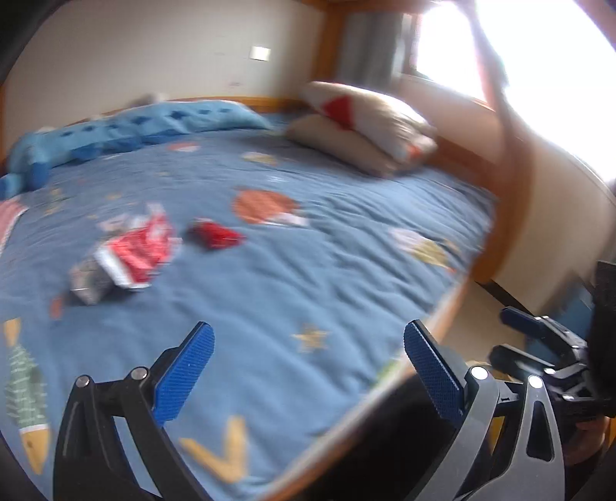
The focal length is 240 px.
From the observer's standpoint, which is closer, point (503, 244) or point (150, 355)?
point (150, 355)

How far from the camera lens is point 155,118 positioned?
72.7 centimetres

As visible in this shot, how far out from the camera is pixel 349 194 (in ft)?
1.888

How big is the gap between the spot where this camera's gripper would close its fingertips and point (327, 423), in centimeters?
14.6

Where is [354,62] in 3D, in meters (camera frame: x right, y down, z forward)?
(0.283, -1.237, 1.107)

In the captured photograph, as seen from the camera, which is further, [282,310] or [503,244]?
[503,244]

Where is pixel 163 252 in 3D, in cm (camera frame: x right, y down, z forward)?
(-19.5, -0.7, 27.3)

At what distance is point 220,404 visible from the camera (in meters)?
0.177

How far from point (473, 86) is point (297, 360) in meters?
1.427

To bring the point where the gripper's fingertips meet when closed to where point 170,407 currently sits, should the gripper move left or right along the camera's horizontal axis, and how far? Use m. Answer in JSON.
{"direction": "left", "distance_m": 0.050}

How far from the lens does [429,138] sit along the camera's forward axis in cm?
85.1

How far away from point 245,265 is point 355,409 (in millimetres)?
231

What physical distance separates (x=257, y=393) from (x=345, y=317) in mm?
148

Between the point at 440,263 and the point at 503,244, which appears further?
the point at 503,244

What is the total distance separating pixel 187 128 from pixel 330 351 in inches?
43.17

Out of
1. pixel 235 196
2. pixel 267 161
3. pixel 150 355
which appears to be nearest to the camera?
pixel 150 355

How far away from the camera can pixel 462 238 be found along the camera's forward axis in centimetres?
53.2

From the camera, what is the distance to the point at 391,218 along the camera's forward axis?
0.530 metres

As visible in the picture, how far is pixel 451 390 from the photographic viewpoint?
62 mm

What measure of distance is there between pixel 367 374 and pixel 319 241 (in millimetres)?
231

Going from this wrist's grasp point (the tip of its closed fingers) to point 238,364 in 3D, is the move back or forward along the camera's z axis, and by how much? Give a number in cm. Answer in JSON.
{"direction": "forward", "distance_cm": 8.3}

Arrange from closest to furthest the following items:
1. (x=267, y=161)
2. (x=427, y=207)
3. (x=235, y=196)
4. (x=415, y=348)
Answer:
(x=415, y=348), (x=235, y=196), (x=427, y=207), (x=267, y=161)

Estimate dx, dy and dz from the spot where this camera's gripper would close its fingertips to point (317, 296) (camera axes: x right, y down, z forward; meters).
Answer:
(0.011, 0.017, 0.182)

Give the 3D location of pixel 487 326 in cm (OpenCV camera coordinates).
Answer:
(85.9, 33.0, 86.9)

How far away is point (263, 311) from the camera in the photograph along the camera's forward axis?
0.893 ft

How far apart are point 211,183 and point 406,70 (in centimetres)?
130.4

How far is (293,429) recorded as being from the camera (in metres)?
0.179
